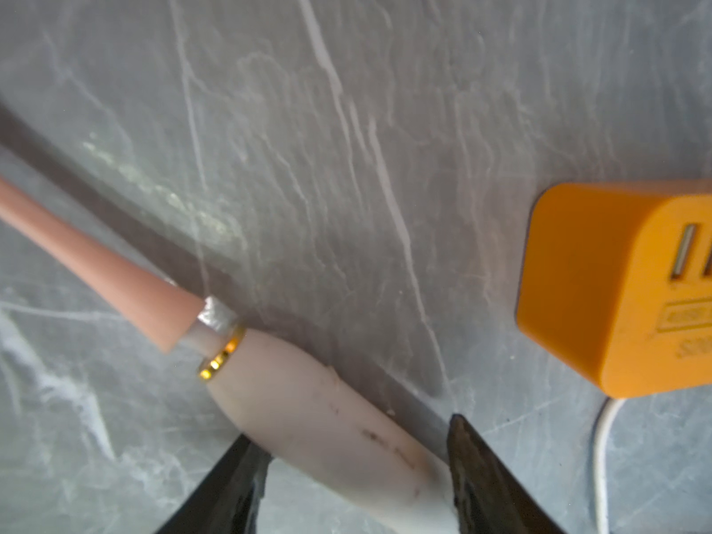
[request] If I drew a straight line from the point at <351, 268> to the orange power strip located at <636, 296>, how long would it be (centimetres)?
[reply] 6.9 cm
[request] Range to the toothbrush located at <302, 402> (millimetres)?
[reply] 71 mm
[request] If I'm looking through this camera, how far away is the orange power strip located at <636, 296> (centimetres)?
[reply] 6.9 cm
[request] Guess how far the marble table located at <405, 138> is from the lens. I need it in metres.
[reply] 0.079 m
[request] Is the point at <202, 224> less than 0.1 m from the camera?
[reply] yes
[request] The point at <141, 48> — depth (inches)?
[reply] 2.5 in
